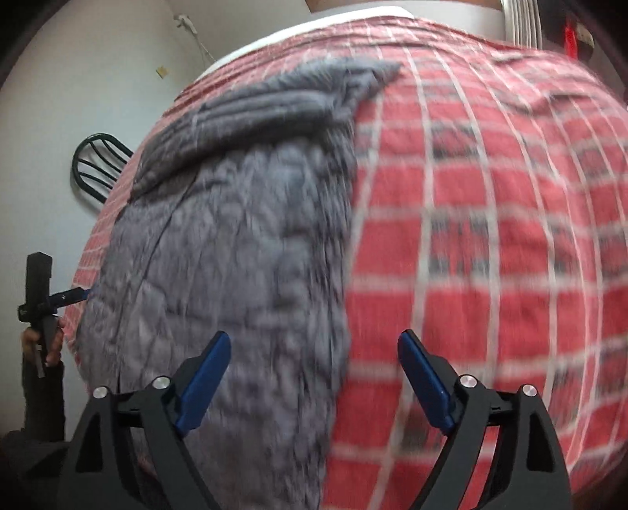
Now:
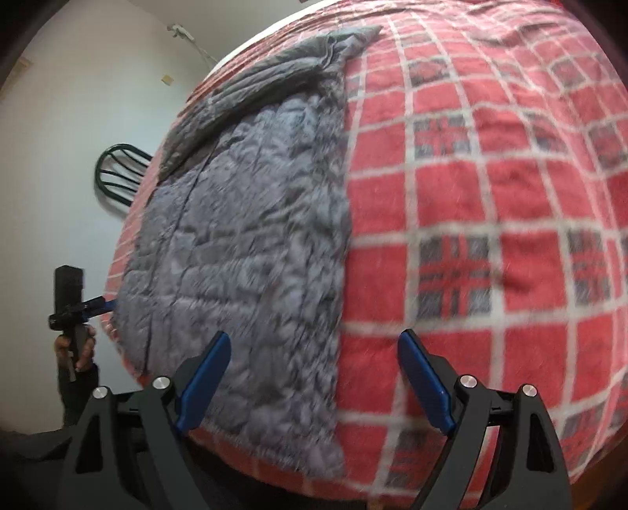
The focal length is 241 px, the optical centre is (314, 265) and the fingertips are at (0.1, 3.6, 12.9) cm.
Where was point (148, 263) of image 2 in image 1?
[113, 303]
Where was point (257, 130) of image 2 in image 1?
[244, 180]
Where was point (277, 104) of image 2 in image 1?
[270, 146]
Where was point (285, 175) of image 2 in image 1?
[275, 266]
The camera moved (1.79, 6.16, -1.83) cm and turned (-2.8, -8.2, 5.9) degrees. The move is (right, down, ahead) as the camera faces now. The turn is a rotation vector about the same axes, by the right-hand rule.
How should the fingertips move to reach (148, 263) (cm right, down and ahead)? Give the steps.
In image 1: (113, 303)
Lens distortion: too large to triangulate
Depth ≈ 27.0 cm
Right of the camera ≈ -22.5 cm
Down from the camera ≈ -0.4 cm
From the fingertips = (right, down, depth) − fingertips = (-22.5, -0.4, 27.0) − (0.1, 3.6, 12.9) = (-22.6, -4.0, 14.1) cm
Between the fingers? no
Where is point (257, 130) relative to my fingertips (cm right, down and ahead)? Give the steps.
In image 1: (244, 180)
Lens distortion: too large to triangulate
Depth ≈ 21.4 cm
Right of the camera ≈ -5.8 cm
Down from the camera ≈ -13.9 cm
From the fingertips = (right, down, depth) − fingertips = (-5.8, -13.9, 21.4) − (0.1, 3.6, 12.9) = (-5.9, -17.5, 8.5) cm
Between the fingers? no
